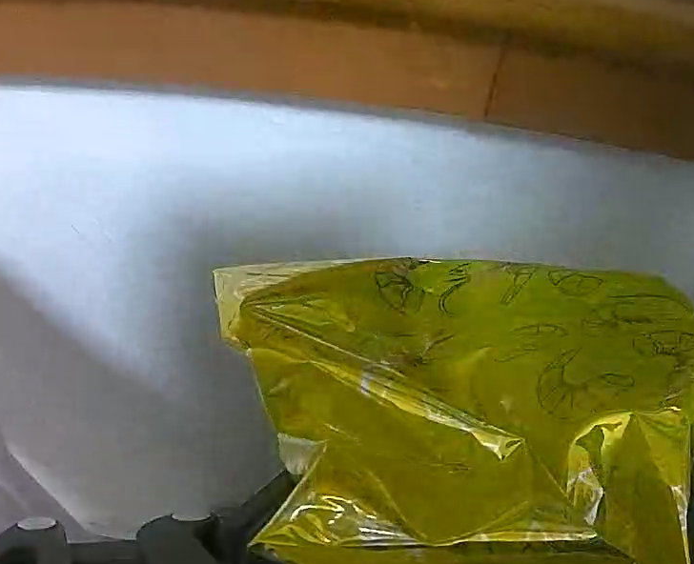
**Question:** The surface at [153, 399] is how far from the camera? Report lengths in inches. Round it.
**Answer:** 15 in

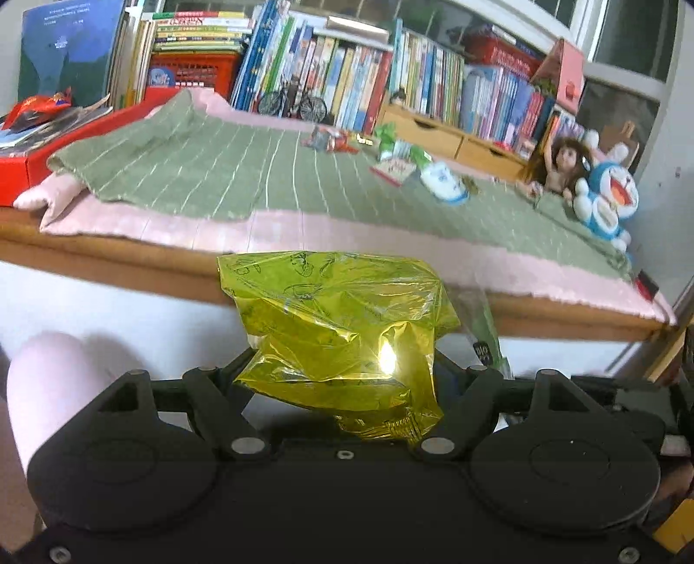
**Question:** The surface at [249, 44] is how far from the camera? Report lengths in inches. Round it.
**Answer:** 23 in

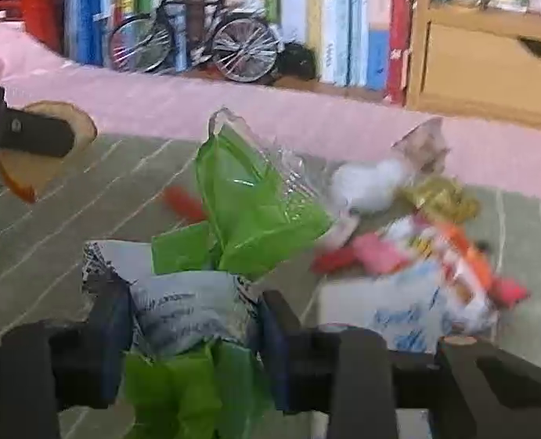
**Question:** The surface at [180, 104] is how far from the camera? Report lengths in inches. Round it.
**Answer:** 19 in

